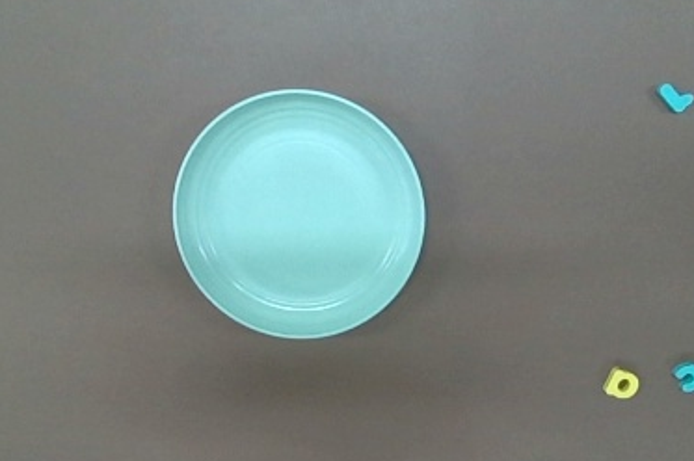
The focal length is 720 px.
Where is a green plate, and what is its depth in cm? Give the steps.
Position in the image: (300, 218)
Opposite edges: (209, 125), (388, 303)
Apparent size = sqrt((388 - 209)**2 + (303 - 125)**2) = 252 px
Real size ~ 19.9 cm
Depth = focal length * real size / apparent size = 720 * 19.9 / 252 = 56.9 cm
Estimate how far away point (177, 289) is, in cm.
61.3
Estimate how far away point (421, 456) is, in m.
0.65
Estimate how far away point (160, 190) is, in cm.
59.0
